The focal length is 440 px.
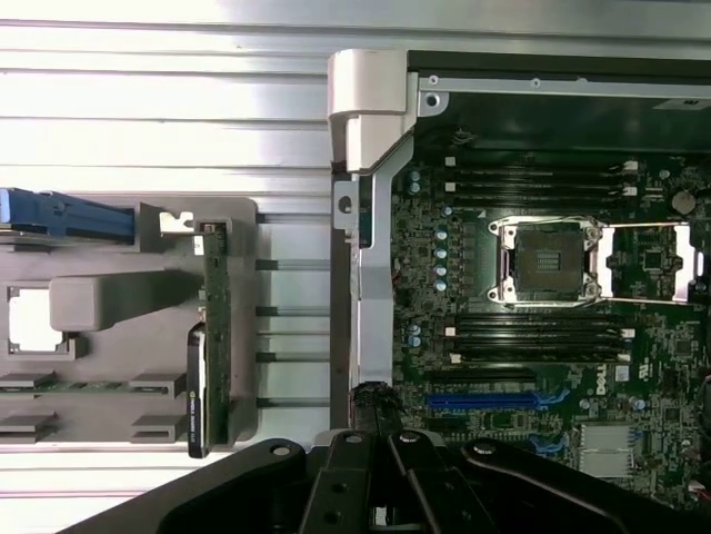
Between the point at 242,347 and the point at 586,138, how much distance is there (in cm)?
31.6

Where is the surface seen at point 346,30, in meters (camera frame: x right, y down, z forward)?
(-0.007, -0.205, 0.370)

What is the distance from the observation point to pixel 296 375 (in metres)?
0.378

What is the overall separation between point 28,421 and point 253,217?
0.246 meters

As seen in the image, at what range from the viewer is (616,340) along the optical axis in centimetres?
36.3

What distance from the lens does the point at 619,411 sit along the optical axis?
370 mm

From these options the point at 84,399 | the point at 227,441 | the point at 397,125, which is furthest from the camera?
the point at 84,399

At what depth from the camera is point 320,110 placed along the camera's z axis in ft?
1.218

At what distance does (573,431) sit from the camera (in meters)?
0.368

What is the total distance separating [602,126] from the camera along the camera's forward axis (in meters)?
0.282

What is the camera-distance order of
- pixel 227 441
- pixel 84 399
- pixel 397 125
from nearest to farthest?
pixel 397 125
pixel 227 441
pixel 84 399

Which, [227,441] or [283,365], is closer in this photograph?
[227,441]

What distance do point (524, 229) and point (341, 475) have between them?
1.039ft

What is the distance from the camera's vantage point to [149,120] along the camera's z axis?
369mm

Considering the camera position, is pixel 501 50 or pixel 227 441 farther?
pixel 501 50

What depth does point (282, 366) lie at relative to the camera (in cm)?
37.8

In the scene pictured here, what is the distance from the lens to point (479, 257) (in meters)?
0.361

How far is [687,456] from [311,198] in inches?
15.40

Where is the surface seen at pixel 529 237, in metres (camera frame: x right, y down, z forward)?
(0.144, -0.029, 0.360)

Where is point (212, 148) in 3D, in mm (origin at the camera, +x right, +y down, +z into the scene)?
(-120, -105, 370)

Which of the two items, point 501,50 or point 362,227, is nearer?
point 362,227

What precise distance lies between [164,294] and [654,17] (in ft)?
1.553

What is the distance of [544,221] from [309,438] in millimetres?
271
